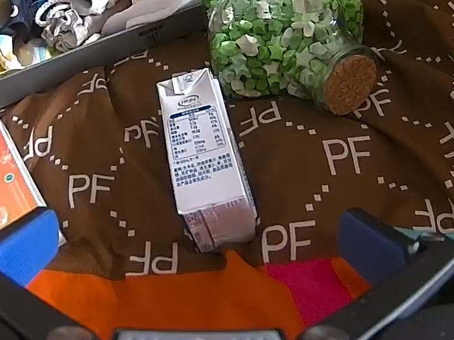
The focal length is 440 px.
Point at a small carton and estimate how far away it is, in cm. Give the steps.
Pixel: (208, 179)
Endpoints: (171, 169), (237, 150)
Size in pixels = √((237 - 171)² + (169 - 150)²) = 69 px
True size ≈ 4.1 cm
Depth = focal length · true size / size in pixels = 440 · 4.1 / 69 = 26.1 cm
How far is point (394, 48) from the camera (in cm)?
34.6
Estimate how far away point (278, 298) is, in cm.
22.2
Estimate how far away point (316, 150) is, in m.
0.285
